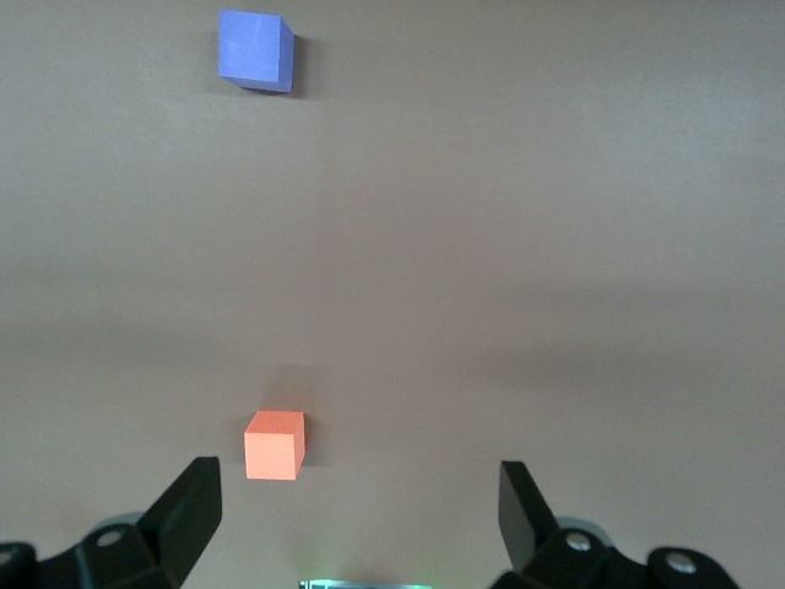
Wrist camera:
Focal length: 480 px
Query: From this photo, how wide is the block at column 274, row 432? Use a full sentence.
Result: The breadth of the block at column 274, row 432 is about 7.3 cm.
Query: For this image, determine the depth of the small light sky-blue matte cube at column 254, row 42. Use a full sentence.
Result: Along the camera's viewing axis, the small light sky-blue matte cube at column 254, row 42 is 46.2 cm out.
